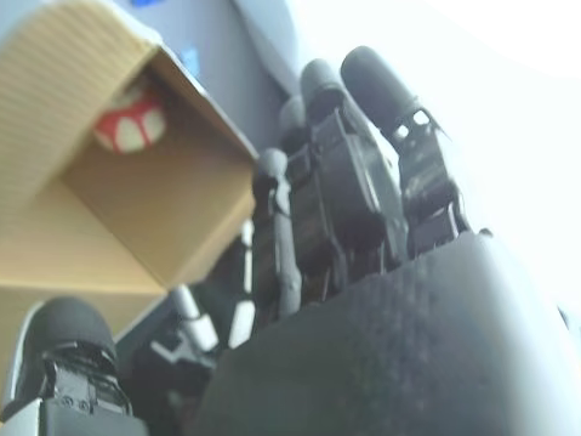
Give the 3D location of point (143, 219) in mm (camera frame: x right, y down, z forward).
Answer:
(-137, 1, 374)

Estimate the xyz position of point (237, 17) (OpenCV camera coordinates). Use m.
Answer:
(-0.057, -0.214, 0.435)

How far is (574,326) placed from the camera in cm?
43.1

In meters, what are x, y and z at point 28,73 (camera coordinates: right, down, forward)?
(-0.086, -0.047, 0.133)

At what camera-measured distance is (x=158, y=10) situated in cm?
35.7

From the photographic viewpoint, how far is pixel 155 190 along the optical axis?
14.88 inches

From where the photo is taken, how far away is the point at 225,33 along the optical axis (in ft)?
1.425

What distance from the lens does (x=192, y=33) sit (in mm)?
401

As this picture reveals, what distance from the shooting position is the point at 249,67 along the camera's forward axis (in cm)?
50.2

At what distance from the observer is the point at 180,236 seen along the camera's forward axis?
36.4 centimetres

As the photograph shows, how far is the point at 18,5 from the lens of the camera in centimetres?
19.5

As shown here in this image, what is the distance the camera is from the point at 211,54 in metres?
0.440
